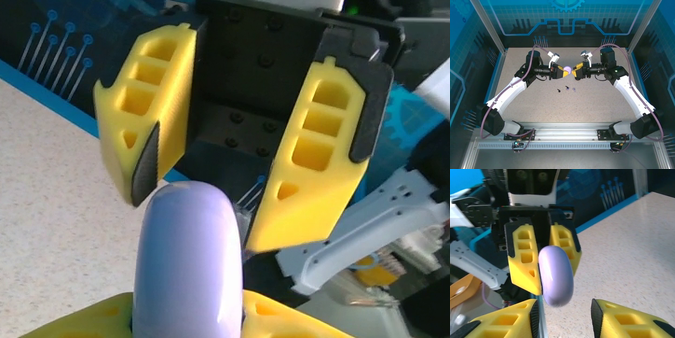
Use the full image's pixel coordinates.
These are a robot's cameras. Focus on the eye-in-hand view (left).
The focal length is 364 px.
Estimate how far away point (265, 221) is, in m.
0.10
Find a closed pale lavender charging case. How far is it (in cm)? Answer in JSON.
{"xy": [188, 284], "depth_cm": 6.0}
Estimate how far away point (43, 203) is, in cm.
51.9
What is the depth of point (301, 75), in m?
0.15
